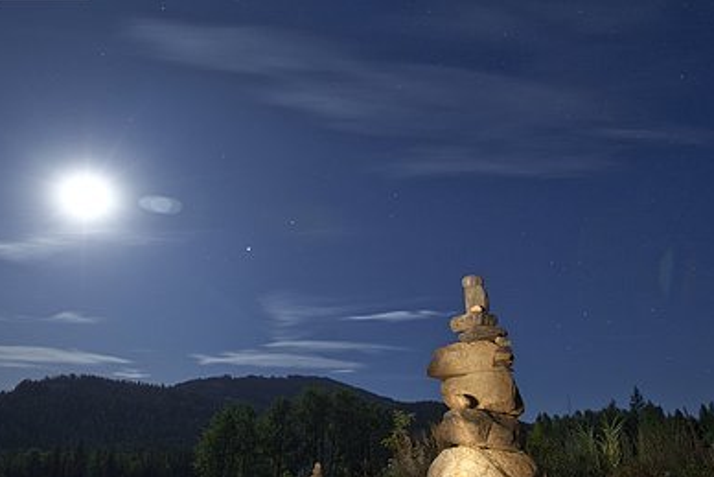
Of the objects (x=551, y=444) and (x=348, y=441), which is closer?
(x=551, y=444)

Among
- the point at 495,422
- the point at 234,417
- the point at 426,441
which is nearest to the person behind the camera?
the point at 495,422

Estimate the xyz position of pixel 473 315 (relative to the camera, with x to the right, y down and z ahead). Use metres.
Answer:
(2.26, 1.53, 12.22)

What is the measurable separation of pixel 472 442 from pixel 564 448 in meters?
11.2

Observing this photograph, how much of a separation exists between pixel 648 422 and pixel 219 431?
5265 cm

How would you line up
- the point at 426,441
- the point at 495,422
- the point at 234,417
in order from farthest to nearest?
1. the point at 234,417
2. the point at 426,441
3. the point at 495,422

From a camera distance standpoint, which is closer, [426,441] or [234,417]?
[426,441]

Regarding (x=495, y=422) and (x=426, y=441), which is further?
(x=426, y=441)

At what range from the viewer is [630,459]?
1682cm

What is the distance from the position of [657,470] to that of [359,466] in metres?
62.6

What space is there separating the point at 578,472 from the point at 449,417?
903 cm

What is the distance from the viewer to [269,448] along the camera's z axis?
67653 millimetres

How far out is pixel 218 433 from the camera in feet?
211

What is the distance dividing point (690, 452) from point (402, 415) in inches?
386

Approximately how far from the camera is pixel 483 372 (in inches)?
457

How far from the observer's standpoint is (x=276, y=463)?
69.6 meters

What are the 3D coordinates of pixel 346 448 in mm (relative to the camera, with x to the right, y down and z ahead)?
(-1218, 25830, 77457)

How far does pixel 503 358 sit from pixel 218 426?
5857 cm

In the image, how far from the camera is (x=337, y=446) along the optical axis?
7791cm

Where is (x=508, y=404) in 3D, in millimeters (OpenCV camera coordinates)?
(2745, 3027, 11428)

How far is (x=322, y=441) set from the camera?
7880 centimetres

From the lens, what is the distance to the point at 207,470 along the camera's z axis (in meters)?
61.8

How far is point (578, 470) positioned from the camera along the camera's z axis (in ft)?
59.7
